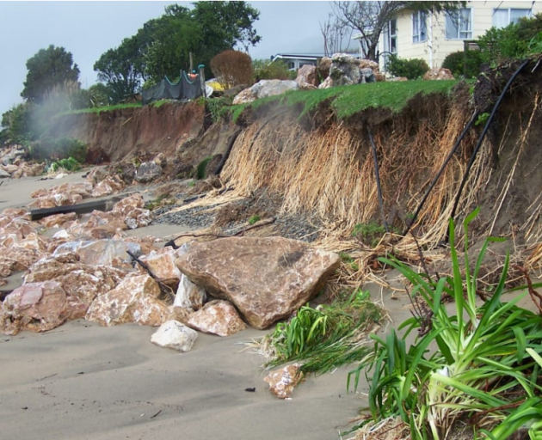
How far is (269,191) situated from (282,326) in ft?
19.5

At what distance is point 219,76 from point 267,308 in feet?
65.7

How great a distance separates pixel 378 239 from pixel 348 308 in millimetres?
1810

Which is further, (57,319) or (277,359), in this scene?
(57,319)

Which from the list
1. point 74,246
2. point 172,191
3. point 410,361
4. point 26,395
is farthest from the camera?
point 172,191

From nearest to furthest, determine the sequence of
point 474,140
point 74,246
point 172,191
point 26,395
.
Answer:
point 26,395, point 474,140, point 74,246, point 172,191

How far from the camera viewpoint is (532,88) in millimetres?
5582

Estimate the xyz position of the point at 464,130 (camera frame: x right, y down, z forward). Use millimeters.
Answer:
(1979, -921, 6250)

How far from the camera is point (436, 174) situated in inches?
266

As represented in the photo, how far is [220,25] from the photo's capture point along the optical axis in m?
40.5

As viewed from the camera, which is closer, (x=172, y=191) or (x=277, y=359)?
(x=277, y=359)

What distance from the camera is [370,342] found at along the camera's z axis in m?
4.38

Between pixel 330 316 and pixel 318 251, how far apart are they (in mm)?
1228

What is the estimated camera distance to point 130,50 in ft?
179

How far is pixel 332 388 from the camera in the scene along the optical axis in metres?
3.80

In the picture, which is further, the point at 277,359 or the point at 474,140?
the point at 474,140

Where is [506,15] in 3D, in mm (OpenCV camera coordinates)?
(10363, -9037, 26859)

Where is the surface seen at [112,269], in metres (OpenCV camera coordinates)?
(-1.77, 0.55, 6.81)

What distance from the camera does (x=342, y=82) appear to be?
14.0m

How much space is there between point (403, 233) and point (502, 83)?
1.87 metres

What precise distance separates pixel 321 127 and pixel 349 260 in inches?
149

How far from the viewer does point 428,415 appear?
2416 millimetres

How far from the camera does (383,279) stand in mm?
5738
